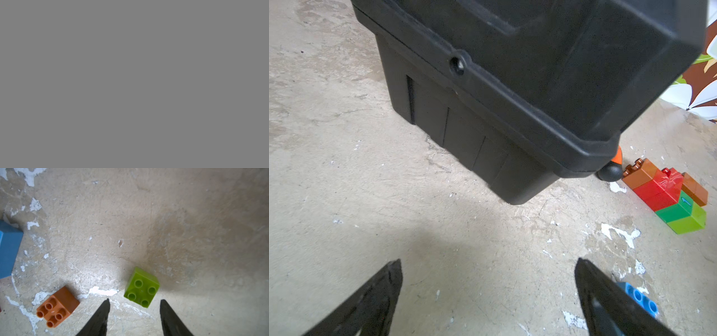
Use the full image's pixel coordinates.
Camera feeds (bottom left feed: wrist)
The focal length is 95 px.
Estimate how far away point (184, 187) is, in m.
0.106
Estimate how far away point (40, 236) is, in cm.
12.0
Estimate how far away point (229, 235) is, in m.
0.113
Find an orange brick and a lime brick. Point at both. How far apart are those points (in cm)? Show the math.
Orange brick: pixel (58, 307), depth ~ 11.6 cm
Lime brick: pixel (141, 288), depth ~ 9.1 cm
Gap across the image ~ 10.5 cm
Depth gap = 11.6 - 9.1 = 2.5 cm
Total distance = sqrt(gap across the image**2 + depth gap**2) = sqrt(10.5**2 + 2.5**2) = 10.8 cm
